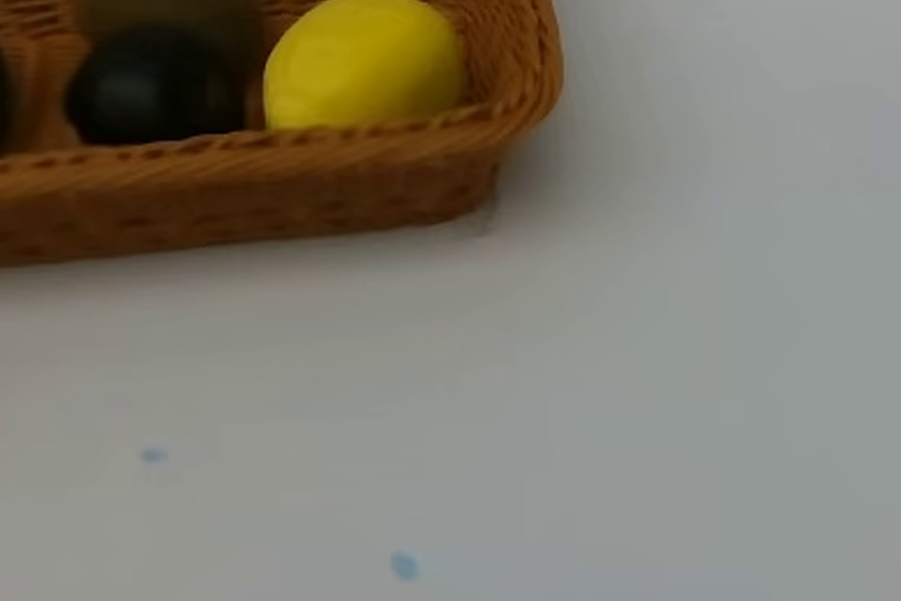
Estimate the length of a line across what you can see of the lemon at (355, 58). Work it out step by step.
Actual span ≈ 7.3 cm
Edge pixels: (269, 62), (461, 54)
Apparent span = √((461 - 269)² + (62 - 54)²) = 192 px
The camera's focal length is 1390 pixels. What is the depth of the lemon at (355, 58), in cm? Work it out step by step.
Distance from the camera = focal length × actual span / apparent span = 1390 × 7.3 / 192 = 52.8 cm
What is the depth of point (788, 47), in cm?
63.1
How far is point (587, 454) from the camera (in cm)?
47.8
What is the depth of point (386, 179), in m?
0.52
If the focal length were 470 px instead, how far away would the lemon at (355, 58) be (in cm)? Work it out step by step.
Distance from the camera = focal length × actual span / apparent span = 470 × 7.3 / 192 = 17.9 cm
